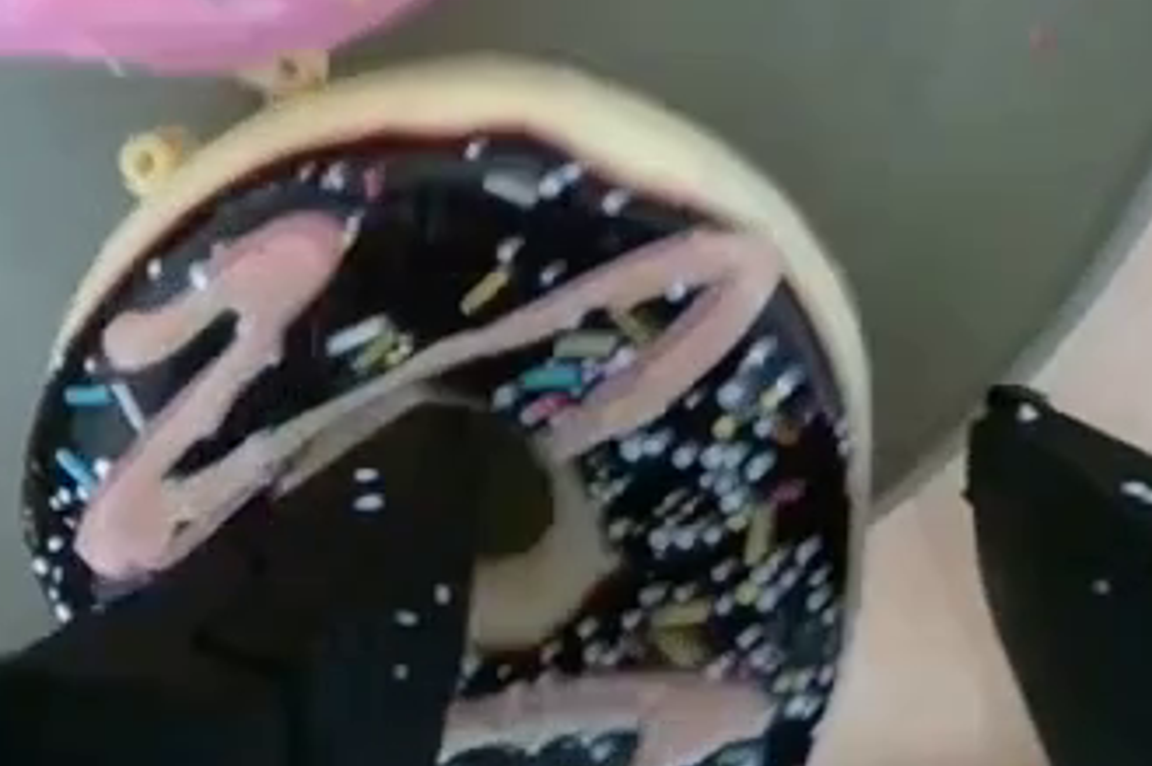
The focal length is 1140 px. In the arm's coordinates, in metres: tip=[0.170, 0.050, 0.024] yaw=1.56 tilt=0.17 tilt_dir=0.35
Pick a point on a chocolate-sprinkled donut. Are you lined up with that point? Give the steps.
Chocolate-sprinkled donut: pixel (646, 351)
Spot straight below the gripper: (725, 428)
Offset right in the picture ≈ -0.008 m
Offset up in the picture ≈ 0.013 m
Picture right, in the arm's axes = (cos(yaw), sin(yaw)) = (cos(1.56), sin(1.56)) = (0.011, 1.000)
Picture up, in the arm's axes = (-sin(yaw), cos(yaw)) = (-1.000, 0.011)
Move = offset right * picture right + offset up * picture up = -0.008 * (0.011, 1.000) + 0.013 * (-1.000, 0.011) = (-0.013, -0.008) m
Target = tip + move = (0.170, 0.050) + (-0.013, -0.008) = (0.157, 0.042) m
Length of the move = sqrt((-0.013)^2 + (-0.008)^2) = 0.015 m
Lined up (within 0.02 m)? 0.015 < 0.02, so yes
